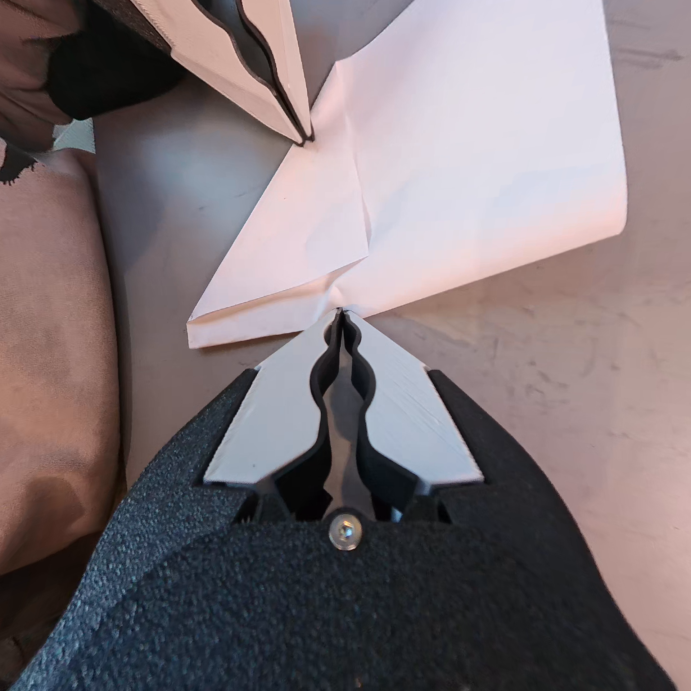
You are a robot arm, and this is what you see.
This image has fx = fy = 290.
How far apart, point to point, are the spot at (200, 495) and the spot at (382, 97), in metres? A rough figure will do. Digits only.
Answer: 0.19
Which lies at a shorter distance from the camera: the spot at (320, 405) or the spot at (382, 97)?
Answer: spot at (320, 405)
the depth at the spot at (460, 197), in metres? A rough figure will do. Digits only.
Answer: 0.13
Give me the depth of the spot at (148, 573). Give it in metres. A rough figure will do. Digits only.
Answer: 0.05
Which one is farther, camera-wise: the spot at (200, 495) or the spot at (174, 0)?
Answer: spot at (174, 0)
